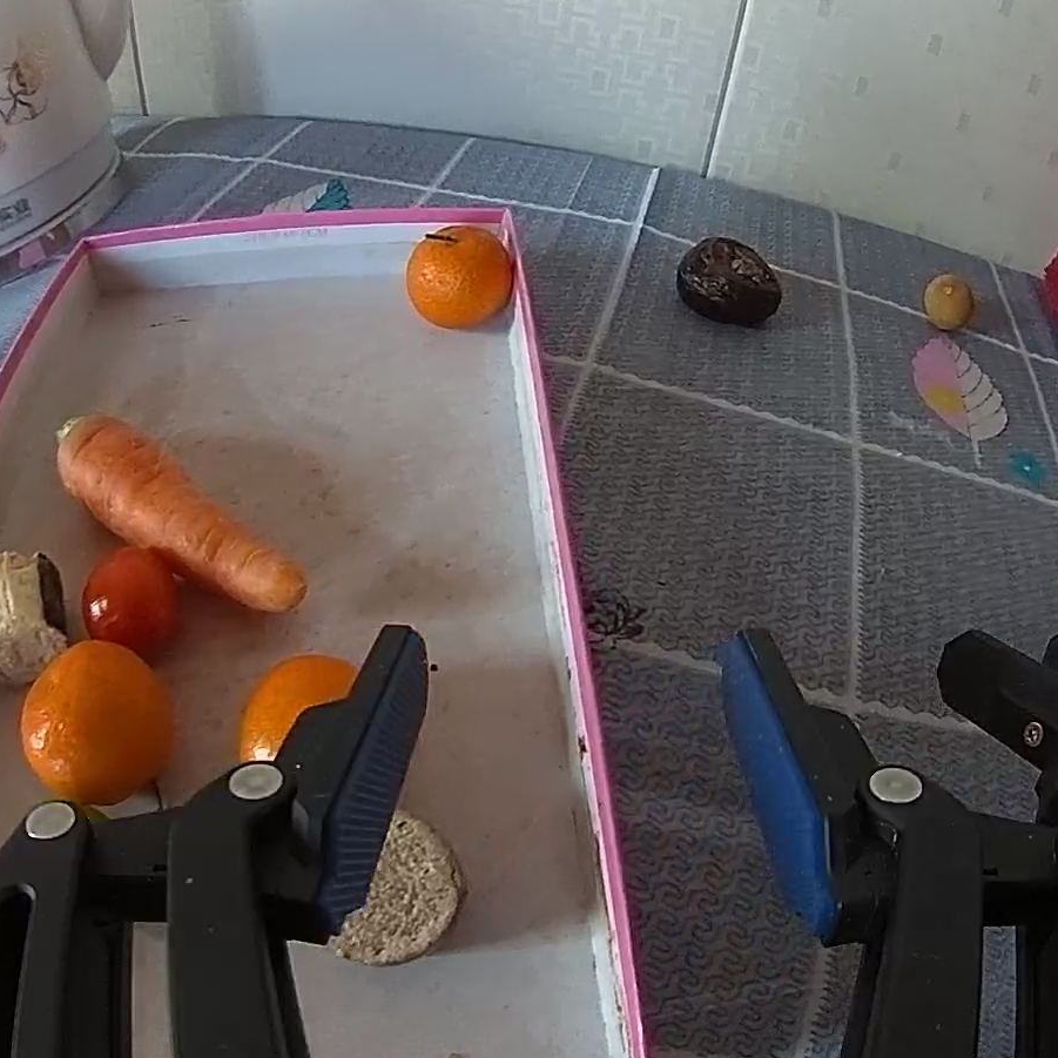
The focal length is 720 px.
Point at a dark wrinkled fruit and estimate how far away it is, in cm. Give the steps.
Position in the image: (727, 281)
Endpoints: (681, 259), (778, 308)
Apparent size = sqrt((778 - 681)^2 + (308 - 259)^2) = 109 px
Real size: about 4.4 cm
Depth = focal length * real size / apparent size = 720 * 4.4 / 109 = 29.1 cm
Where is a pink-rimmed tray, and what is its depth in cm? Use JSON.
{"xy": [539, 458], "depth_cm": 19.9}
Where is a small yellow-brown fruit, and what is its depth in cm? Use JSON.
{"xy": [949, 300], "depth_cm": 29.8}
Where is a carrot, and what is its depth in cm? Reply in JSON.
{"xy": [174, 516], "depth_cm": 17.2}
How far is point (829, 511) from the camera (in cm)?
22.9
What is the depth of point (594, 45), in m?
0.341
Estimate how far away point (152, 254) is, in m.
0.255
